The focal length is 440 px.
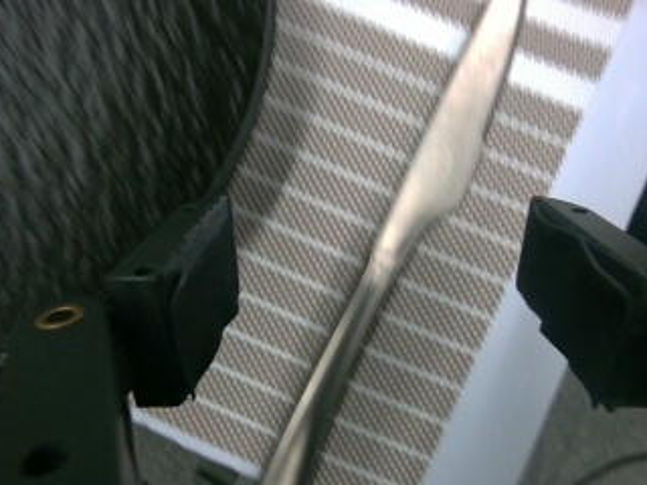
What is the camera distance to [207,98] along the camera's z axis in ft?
0.448

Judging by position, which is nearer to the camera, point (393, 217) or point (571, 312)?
point (571, 312)

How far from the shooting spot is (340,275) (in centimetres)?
14.9

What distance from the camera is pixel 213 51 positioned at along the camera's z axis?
137 mm

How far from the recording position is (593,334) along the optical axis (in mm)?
80

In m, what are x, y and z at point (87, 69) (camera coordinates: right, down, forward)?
(-0.076, -0.056, 0.147)

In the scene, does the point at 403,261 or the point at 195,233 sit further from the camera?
the point at 403,261

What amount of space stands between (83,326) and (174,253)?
18 millimetres

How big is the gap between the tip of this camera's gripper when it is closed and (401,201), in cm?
4.4

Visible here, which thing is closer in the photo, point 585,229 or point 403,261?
point 585,229

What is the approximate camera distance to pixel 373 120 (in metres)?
0.149

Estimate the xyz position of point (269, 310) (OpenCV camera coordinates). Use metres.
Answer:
(-0.018, 0.023, 0.151)

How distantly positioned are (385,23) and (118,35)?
8.8cm

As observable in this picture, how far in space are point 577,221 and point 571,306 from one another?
1.8cm

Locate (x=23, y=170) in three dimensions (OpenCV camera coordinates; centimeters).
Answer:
(-9.8, -2.3, 14.9)

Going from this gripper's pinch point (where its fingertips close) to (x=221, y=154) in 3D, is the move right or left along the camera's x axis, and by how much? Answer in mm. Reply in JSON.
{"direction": "left", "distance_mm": 41}

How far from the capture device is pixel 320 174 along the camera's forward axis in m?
0.150

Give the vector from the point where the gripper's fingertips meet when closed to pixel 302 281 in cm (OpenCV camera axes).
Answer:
(-1.8, 1.8, 4.3)

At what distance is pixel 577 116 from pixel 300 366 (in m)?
0.127

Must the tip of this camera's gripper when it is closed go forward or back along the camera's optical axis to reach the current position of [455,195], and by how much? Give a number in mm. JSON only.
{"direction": "forward", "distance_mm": 39}

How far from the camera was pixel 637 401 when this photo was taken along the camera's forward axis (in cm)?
7.5

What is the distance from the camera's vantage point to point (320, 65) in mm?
150

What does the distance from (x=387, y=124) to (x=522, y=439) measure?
0.117 m

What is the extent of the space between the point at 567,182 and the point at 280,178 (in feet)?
0.321

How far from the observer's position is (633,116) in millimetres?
142
